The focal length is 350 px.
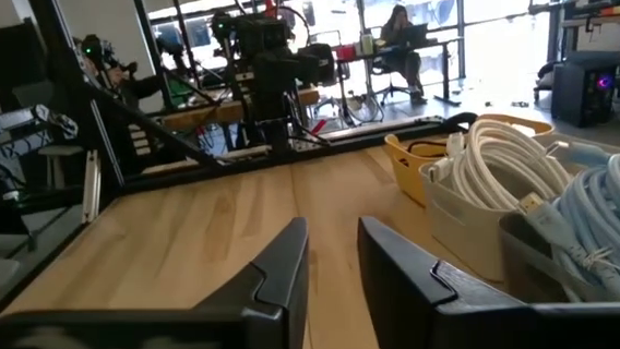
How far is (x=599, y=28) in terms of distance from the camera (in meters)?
3.122

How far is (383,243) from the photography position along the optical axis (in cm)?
8.9

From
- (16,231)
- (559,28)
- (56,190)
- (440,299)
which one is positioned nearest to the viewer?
(440,299)

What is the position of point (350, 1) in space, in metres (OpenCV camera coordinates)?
(0.469, -1.982, 4.075)

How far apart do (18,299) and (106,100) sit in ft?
1.252

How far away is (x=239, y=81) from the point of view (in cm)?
54.9

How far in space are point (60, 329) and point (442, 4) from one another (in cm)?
483.3

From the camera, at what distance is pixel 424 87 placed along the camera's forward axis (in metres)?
4.391

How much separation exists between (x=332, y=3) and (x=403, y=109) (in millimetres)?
1463

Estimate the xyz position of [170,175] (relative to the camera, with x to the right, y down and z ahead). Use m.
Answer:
(-0.297, 0.001, 0.755)

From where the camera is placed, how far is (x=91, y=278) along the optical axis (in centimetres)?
45.2

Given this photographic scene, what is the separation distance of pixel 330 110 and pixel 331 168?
3.415 m

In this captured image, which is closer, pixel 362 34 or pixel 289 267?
pixel 289 267

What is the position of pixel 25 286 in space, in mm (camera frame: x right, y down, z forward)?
(-377, 148, 460)

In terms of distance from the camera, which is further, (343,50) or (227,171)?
(343,50)

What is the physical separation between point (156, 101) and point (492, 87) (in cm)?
376.1

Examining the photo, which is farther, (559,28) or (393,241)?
(559,28)

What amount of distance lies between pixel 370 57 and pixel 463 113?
10.638 ft

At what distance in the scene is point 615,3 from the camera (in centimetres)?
305.4

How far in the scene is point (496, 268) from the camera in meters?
0.324

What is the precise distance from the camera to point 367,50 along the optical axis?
3.804 m

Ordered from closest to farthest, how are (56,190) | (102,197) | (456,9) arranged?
(102,197), (56,190), (456,9)

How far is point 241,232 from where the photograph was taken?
19.88 inches
